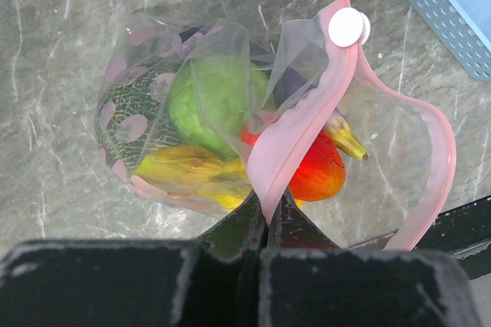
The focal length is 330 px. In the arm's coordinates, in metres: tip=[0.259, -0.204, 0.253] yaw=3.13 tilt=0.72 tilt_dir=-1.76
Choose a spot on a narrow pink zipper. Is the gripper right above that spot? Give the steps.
Narrow pink zipper: at (302, 128)
Spot straight below the gripper: (252, 121)
Gap right in the image ≈ 0.008 m
Gap up in the image ≈ 0.028 m, after correcting for the viewing angle (in raw pixels, the point is below the landing spot)
Image right, in the arm's axes = (cos(yaw), sin(yaw)) = (cos(3.13), sin(3.13)) = (-1.000, 0.012)
Image up, in the arm's axes = (-sin(yaw), cos(yaw)) = (-0.012, -1.000)
Move = gap right · image right + gap up · image up = 0.008 · (-1.000, 0.012) + 0.028 · (-0.012, -1.000) = (-0.008, -0.028) m
Goal = tip + move = (0.259, -0.204) + (-0.008, -0.028) = (0.251, -0.232) m
Distance to move = √((-0.008)² + (-0.028)²) = 0.029 m
Lined up (within 0.02 m)? 0.029 ≥ 0.02, so no
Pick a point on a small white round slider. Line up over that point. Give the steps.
Small white round slider: at (345, 28)
Spot straight below the gripper: (252, 121)
Gap right in the image ≈ 0.028 m
Gap up in the image ≈ 0.066 m
Image right, in the arm's axes = (cos(yaw), sin(yaw)) = (cos(3.13), sin(3.13)) = (-1.000, 0.012)
Image up, in the arm's axes = (-sin(yaw), cos(yaw)) = (-0.012, -1.000)
Move = gap right · image right + gap up · image up = 0.028 · (-1.000, 0.012) + 0.066 · (-0.012, -1.000) = (-0.029, -0.066) m
Goal = tip + move = (0.259, -0.204) + (-0.029, -0.066) = (0.230, -0.270) m
Distance to move = √((-0.029)² + (-0.066)²) = 0.072 m
Lined up before the move (within 0.02 m)? 0.072 ≥ 0.02, so no
